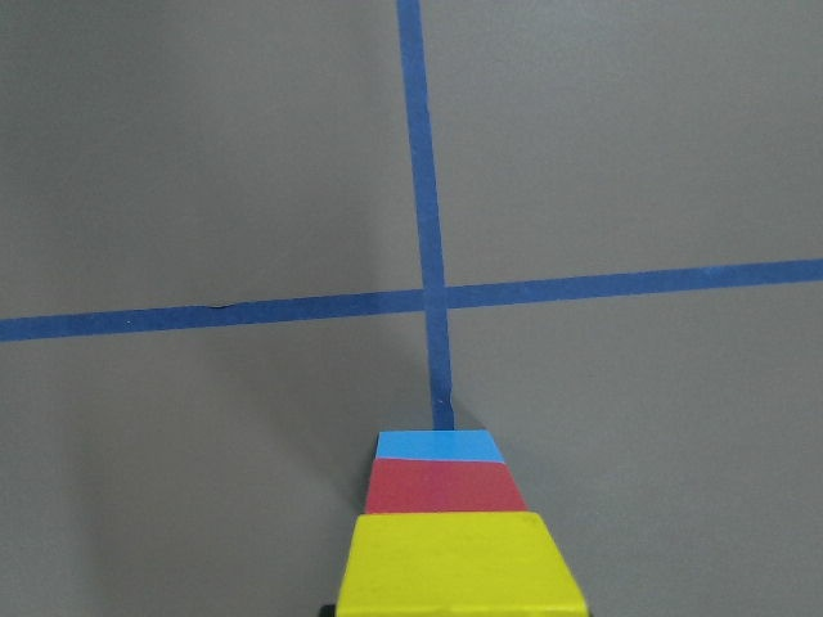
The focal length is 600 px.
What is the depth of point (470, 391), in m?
0.273
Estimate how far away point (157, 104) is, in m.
0.262
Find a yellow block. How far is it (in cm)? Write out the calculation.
Pixel: (464, 564)
Opposite edges: (347, 564), (565, 564)
Apparent size = 565 − 347 = 218 px
Physical size ≈ 5.3 cm
Depth = focal length × physical size / apparent size = 600 × 5.3 / 218 = 14.6 cm
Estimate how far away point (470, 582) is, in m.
0.138
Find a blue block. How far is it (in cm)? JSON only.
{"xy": [390, 449], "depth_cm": 24.7}
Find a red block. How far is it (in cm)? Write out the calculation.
Pixel: (404, 485)
Opposite edges: (369, 486), (516, 486)
Apparent size = 516 − 369 = 147 px
Physical size ≈ 4.9 cm
Depth = focal length × physical size / apparent size = 600 × 4.9 / 147 = 20.0 cm
